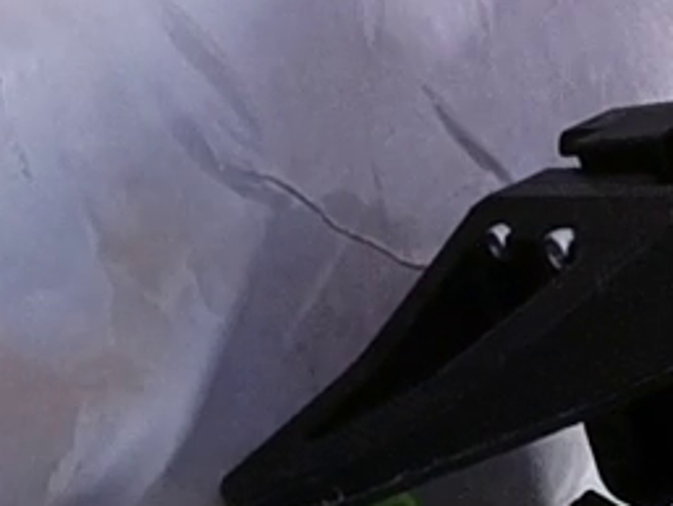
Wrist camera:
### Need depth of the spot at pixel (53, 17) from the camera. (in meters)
0.133

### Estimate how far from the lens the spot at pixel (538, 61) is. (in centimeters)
24.2

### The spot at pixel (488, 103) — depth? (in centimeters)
21.8

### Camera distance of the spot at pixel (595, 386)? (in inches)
4.6

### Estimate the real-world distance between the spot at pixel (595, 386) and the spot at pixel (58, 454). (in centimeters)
7.2

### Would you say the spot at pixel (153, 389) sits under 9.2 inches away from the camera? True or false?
True.

